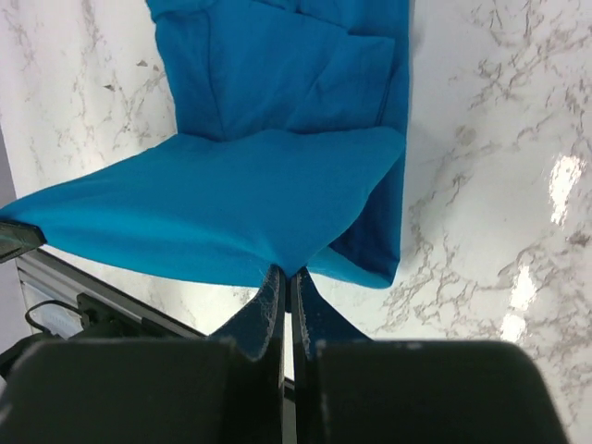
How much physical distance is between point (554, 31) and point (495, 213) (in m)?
0.111

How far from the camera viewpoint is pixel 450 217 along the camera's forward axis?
0.263m

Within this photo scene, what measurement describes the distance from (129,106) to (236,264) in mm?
309

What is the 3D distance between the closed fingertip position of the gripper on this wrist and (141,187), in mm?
130

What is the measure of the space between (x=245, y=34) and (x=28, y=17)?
349 mm

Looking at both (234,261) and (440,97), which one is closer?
(234,261)

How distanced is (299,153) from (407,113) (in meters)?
0.081

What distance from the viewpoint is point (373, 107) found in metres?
0.260

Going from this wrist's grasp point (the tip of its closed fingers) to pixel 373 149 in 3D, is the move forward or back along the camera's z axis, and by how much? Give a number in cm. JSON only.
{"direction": "forward", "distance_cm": 9.3}

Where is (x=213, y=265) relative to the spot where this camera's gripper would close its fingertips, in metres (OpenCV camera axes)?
(-0.041, 0.002, 0.044)

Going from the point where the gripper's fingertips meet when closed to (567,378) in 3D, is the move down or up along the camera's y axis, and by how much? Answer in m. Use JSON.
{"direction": "down", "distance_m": 0.090}

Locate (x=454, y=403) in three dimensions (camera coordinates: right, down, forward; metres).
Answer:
(0.014, 0.015, 0.031)

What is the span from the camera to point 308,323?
8.6 cm

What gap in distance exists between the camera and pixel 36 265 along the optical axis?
64.9cm

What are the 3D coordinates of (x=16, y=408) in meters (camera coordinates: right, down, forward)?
(-0.024, 0.016, 0.031)

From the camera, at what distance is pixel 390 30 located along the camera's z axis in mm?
241

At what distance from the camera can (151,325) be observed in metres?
0.505

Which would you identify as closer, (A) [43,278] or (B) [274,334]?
(B) [274,334]

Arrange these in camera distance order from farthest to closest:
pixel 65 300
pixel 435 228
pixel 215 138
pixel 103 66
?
pixel 65 300 → pixel 103 66 → pixel 215 138 → pixel 435 228

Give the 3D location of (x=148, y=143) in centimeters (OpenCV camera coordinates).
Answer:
(-16.3, -8.9, 40.4)

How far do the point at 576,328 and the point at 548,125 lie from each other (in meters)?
0.138

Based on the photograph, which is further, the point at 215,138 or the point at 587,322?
the point at 215,138

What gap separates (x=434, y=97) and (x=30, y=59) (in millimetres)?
518

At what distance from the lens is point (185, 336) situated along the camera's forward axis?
1.563ft

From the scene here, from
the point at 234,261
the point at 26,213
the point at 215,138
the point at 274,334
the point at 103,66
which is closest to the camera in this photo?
the point at 274,334

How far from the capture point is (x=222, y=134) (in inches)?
13.12

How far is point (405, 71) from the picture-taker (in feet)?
0.804
